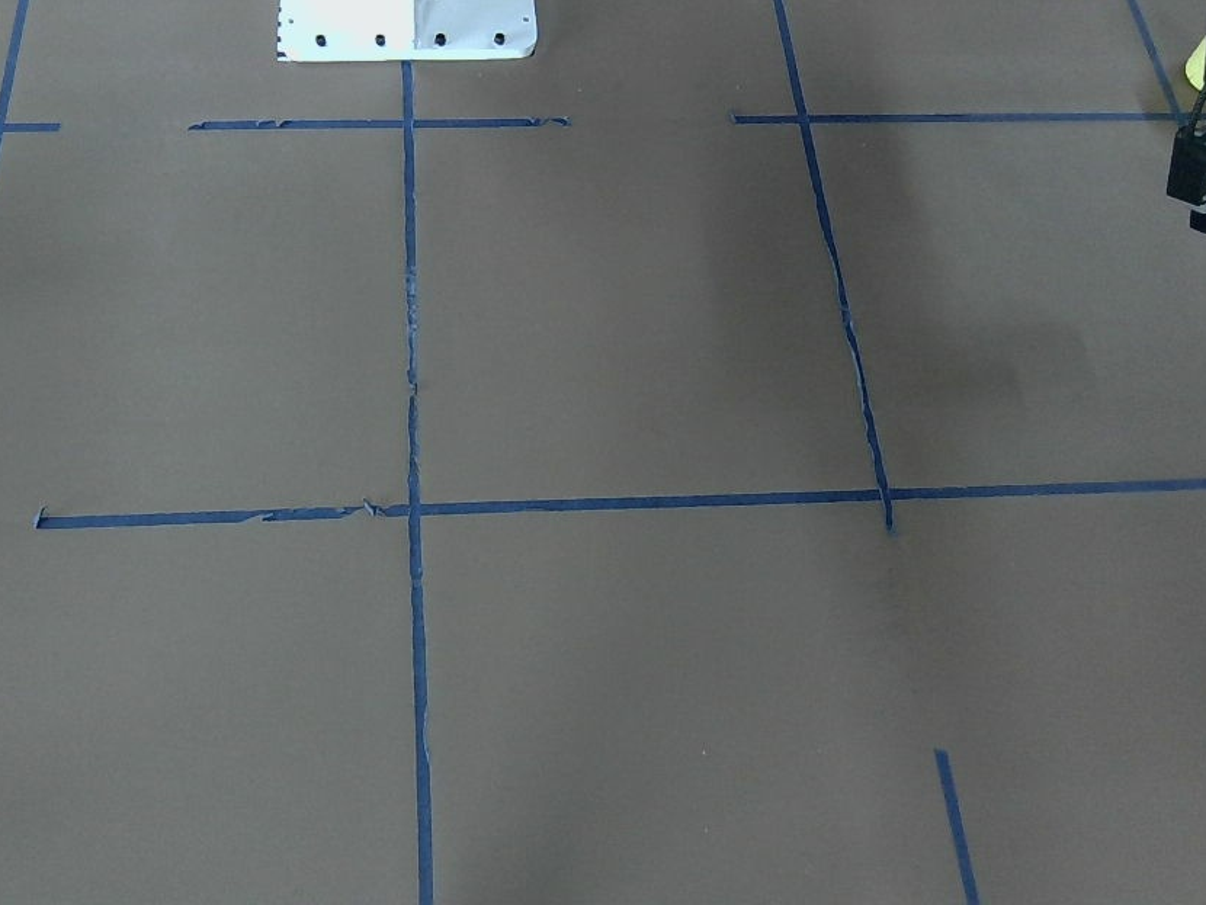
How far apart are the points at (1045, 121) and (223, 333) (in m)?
0.854
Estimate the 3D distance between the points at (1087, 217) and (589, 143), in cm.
49.7
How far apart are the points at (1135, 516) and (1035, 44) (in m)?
0.526
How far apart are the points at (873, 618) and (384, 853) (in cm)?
42.7
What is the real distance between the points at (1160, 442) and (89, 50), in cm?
108.3
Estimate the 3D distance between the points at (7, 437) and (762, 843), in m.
0.683
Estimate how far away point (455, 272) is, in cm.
92.9
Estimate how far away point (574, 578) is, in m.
0.818
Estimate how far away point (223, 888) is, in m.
0.717
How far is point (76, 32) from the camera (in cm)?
102.5
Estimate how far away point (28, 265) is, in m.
0.917
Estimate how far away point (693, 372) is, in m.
0.897
